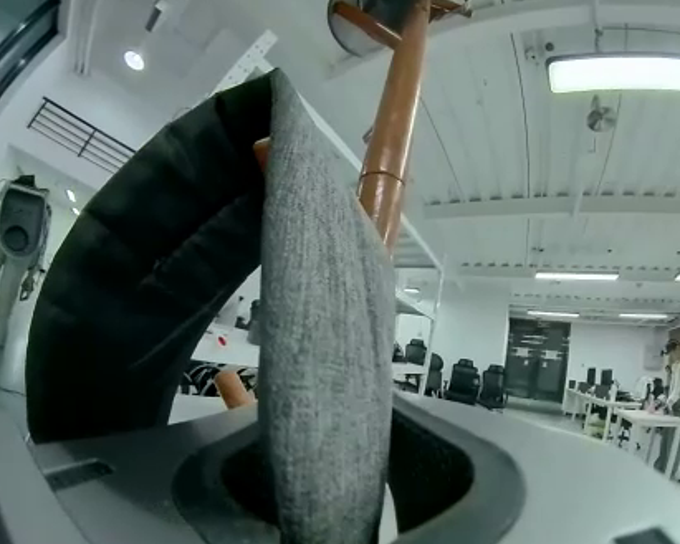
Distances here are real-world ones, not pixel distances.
Between point (301, 66) and point (406, 108), how far is it?
Answer:
6.2 ft
Between point (540, 199) and point (472, 217), how far is it?
Answer:
2.6 ft
Between point (467, 245) and point (469, 235), how far is it?
Answer:
1.1 ft
What's the camera depth reading for point (472, 217)?
Answer:
8.7 ft
Depth check: is point (518, 361) in front of point (469, 235) from the camera's point of view? Write 1 for yes and 0 for no.
Answer:
0
Tell me the distance from the camera to point (301, 66).
Answer:
4.8 ft
Find the distance between point (540, 199) and the camera.
Answer:
7.0 ft
